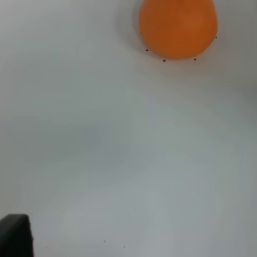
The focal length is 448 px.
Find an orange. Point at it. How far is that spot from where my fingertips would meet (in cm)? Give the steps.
Where the fingertips would meet: at (171, 244), depth ≈ 12.4 cm
Orange: at (178, 15), depth ≈ 44.0 cm
Ahead = object depth − fingertip depth = 44.0 − 12.4 = 31.6 cm
Right of the fingertips ≈ 1.5 cm
Down from the fingertips ≈ -14.8 cm
Distance = √(ahead² + right² + down²) = √(31.6² + 1.5² + (-14.8)²) = 34.9 cm
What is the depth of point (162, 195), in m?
0.404
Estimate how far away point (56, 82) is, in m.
0.468
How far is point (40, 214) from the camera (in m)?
0.390
